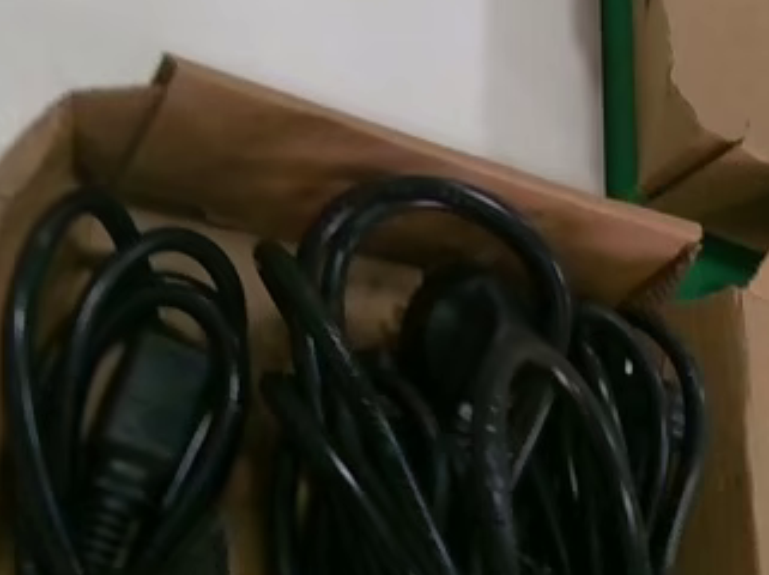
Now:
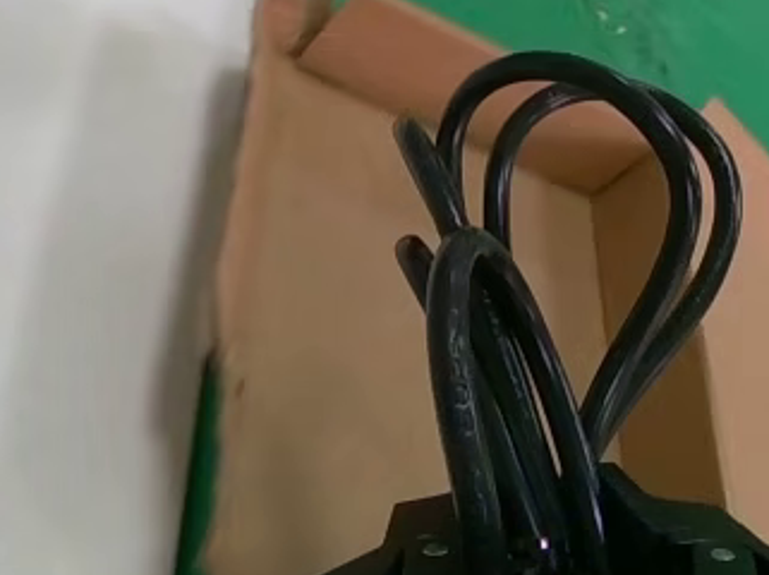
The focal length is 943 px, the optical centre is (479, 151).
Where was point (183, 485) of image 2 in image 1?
[601, 83]
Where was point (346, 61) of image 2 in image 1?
out of view
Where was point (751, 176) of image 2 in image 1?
out of view
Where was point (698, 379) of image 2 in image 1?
out of view
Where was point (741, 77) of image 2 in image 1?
out of view
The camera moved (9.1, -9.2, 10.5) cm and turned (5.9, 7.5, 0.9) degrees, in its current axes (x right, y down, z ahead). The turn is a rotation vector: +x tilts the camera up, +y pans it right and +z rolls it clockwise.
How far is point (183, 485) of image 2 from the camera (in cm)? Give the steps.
Match in image 1: (601, 83)
Lens distortion: small
Corrected for the turn = (601, 83) rotated by (-5.9, -7.5, -0.9) degrees = (476, 180)
Shift in y = 180 - 485 = -305 px
Pixels from centre = 180 - 151 = 29 px
Depth = (focal length * move down - pixels from centre * move ahead) / shift = (943 * (-9.2) - 29 * 10.5) / (-305) = (-8675.6 - 304.5) / (-305) = -8980.1 / (-305) = 29.4 cm
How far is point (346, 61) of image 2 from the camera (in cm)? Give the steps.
Match in image 1: out of view, so can't triangulate
Depth by eye: about 39.8 cm
